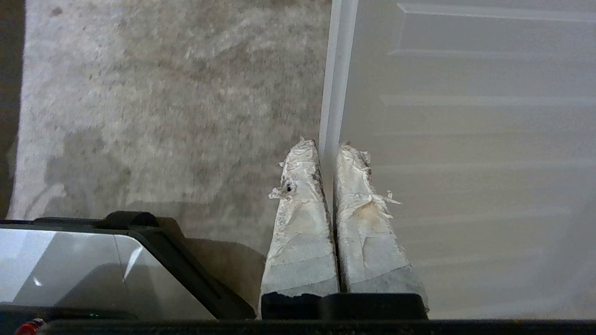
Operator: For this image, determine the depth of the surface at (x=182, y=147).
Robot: 24.5 inches
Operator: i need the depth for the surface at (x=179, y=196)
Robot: 24.2 inches
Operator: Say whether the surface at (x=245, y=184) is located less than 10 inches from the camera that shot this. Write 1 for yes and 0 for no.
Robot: 0
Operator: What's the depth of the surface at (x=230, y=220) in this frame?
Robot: 24.0 inches
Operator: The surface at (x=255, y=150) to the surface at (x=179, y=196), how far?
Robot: 7.2 inches
